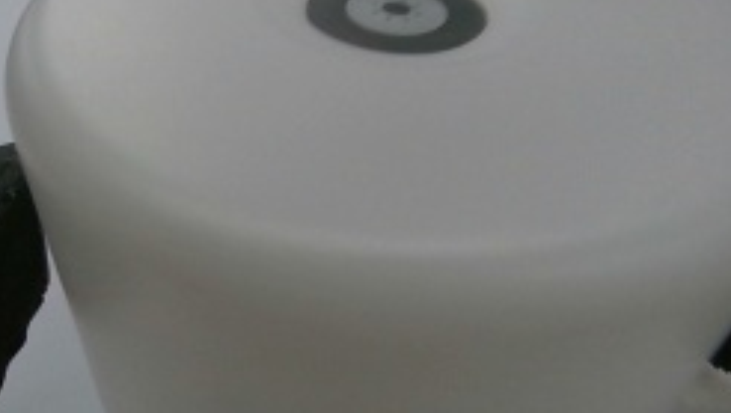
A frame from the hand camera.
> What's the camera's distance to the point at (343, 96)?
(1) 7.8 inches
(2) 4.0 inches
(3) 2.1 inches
(3) 2.1 inches
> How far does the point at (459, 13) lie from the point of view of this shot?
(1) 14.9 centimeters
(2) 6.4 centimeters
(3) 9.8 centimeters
(2) 6.4 centimeters
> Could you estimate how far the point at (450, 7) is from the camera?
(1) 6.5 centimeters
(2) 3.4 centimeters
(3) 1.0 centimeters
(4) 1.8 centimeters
(1) 6.5 centimeters
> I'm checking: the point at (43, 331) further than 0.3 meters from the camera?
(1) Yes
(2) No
(2) No
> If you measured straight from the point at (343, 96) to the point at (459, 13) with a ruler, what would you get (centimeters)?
1.8 centimeters
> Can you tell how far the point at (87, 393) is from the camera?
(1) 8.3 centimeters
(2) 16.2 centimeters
(2) 16.2 centimeters
